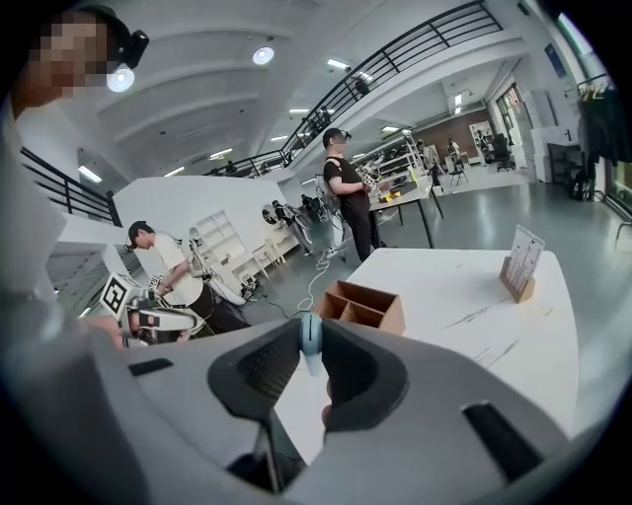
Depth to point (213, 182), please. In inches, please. 121.3 in
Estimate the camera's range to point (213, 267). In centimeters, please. 308.7 cm
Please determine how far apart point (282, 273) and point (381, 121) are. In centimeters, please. 506.7 cm
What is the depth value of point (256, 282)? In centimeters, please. 324.3 cm
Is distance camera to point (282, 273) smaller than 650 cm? Yep
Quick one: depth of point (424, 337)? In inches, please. 10.2 in
